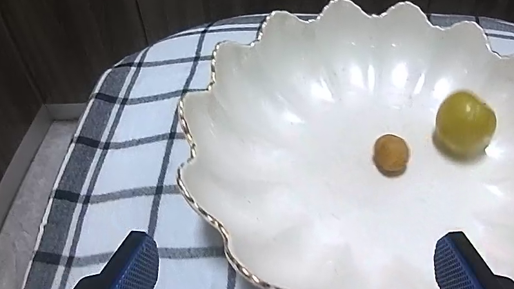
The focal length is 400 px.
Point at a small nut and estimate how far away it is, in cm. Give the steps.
Pixel: (391, 148)
Edge pixels: (389, 175), (393, 134)
Apparent size = √((393 - 389)² + (175 - 134)²) = 41 px
Physical size ≈ 3.1 cm
Distance = focal length × physical size / apparent size = 400 × 3.1 / 41 = 30.2 cm
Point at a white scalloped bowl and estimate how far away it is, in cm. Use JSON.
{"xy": [291, 113], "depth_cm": 32.6}
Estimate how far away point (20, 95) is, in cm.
84.4
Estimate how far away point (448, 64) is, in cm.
33.5
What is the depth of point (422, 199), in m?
0.274
